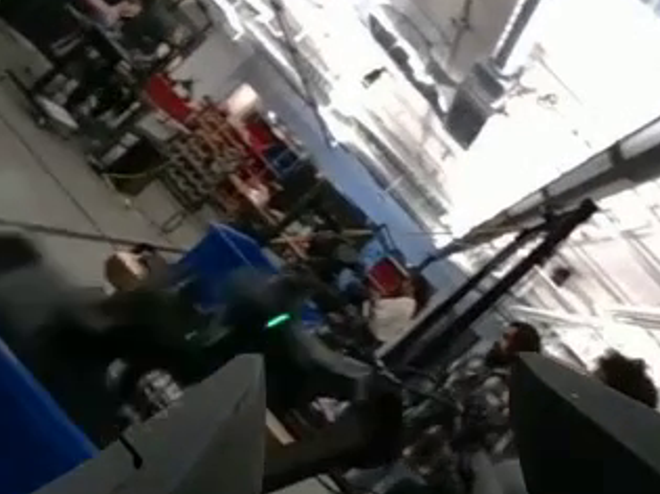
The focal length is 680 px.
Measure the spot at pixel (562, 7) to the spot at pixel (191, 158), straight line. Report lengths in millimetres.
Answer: ~3139 millimetres.
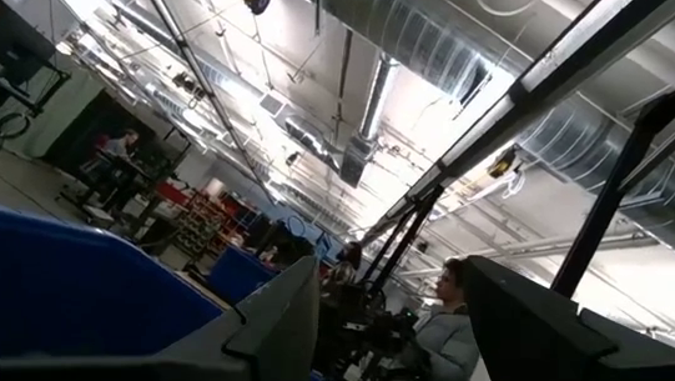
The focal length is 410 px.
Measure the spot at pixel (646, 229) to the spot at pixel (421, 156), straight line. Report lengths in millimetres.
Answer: ~2061 millimetres.
